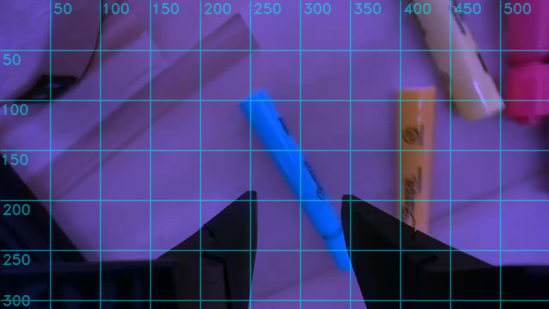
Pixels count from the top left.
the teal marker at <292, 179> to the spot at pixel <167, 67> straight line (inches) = 4.0
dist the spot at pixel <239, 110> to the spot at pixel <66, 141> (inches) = 5.0
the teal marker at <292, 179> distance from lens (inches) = 6.2
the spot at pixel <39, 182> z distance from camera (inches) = 8.1
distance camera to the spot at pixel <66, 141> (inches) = 7.6
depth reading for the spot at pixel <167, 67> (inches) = 6.7
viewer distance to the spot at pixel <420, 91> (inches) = 5.4
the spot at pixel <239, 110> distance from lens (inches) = 6.6
